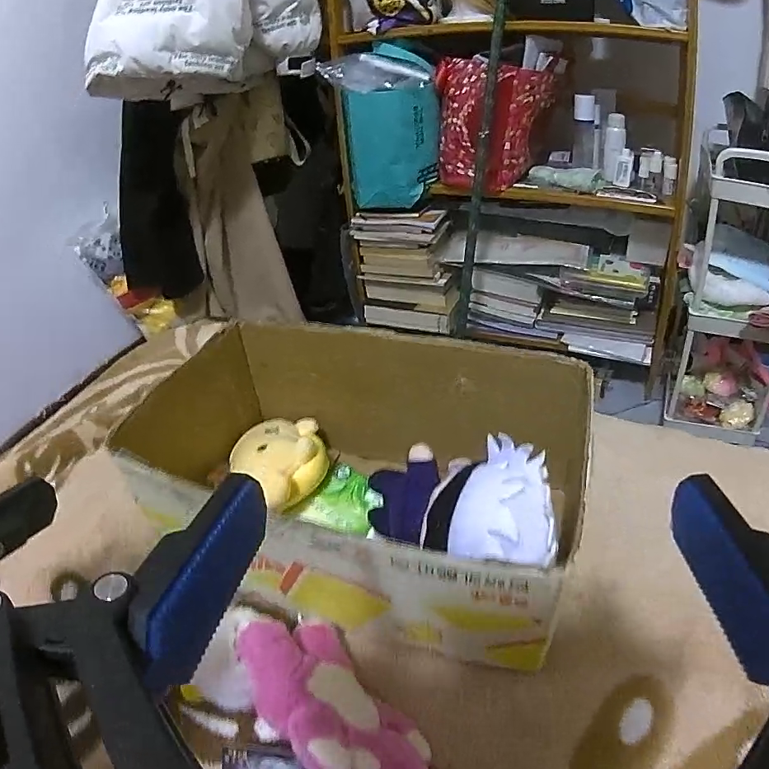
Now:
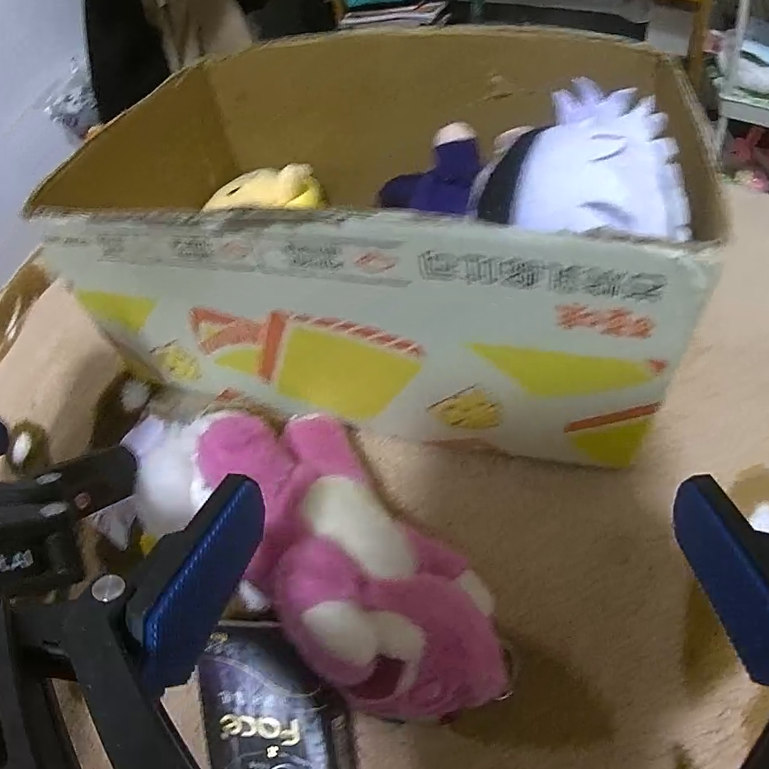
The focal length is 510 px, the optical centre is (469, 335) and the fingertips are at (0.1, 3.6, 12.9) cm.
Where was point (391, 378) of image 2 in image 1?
[370, 609]
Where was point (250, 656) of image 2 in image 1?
[263, 768]
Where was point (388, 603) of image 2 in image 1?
[359, 743]
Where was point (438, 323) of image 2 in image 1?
[400, 589]
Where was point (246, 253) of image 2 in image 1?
[283, 533]
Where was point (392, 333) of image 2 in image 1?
[371, 588]
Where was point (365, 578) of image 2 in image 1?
[345, 726]
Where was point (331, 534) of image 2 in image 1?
[325, 699]
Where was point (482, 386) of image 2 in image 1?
[429, 621]
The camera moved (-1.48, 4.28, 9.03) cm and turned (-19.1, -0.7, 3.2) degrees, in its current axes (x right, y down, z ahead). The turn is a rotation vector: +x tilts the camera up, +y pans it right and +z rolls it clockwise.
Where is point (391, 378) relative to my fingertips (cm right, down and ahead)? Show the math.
In image 1: (370, 609)
Lens distortion: too large to triangulate
Depth by eye ≈ 16.5 cm
Right of the camera = (x − centre x) × depth / focal length = (391 − 469) × 16.5 / 510 = -2.5 cm
Down from the camera = (y − centre y) × depth / focal length = (378 − 335) × 16.5 / 510 = 1.4 cm
Offset = (right, down, depth) − fingertips = (-2.5, 1.4, 16.5) − (0.1, 3.6, 12.9) = (-2.6, -2.2, 3.6) cm
Between the fingers? no
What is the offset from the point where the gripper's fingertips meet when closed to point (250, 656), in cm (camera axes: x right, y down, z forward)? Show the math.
In image 1: (263, 768)
Lens distortion: too large to triangulate
Depth by eye ≈ 12.8 cm
Right of the camera ≈ -7.0 cm
Down from the camera ≈ 10.3 cm
Offset = (right, down, depth) − fingertips = (-7.0, 10.3, 12.8) − (0.1, 3.6, 12.9) = (-7.1, 6.7, -0.1) cm
Between the fingers? no
